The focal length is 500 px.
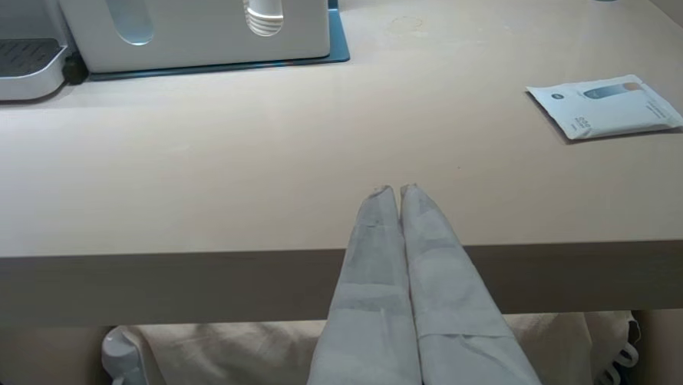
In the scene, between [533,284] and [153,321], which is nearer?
[533,284]

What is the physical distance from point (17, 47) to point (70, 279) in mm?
341

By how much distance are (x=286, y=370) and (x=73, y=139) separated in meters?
0.404

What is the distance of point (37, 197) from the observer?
42.5cm

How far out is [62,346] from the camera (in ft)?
2.029

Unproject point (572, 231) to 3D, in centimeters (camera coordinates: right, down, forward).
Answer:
(17.4, 3.0, 37.3)

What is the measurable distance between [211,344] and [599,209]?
1.728 feet

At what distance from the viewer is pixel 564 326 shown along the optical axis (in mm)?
645

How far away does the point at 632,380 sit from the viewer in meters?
0.724

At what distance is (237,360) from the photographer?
690mm

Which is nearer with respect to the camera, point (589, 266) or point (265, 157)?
point (589, 266)

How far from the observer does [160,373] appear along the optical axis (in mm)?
689

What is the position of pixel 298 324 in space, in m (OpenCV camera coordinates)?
(-0.061, 0.183, 0.681)

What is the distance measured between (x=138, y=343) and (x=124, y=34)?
0.399m

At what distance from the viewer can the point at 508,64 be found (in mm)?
579

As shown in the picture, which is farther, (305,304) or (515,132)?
(515,132)

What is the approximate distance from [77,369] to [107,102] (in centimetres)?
35.8

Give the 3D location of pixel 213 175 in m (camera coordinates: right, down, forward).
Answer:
(-0.112, -0.014, 0.440)

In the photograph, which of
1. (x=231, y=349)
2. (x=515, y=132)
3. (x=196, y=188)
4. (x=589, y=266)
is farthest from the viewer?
(x=231, y=349)

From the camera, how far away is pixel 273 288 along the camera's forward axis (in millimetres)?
398

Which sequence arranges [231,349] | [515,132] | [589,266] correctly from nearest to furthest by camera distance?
1. [589,266]
2. [515,132]
3. [231,349]

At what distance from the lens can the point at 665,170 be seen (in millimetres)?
425

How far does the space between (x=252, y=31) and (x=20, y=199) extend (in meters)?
0.287
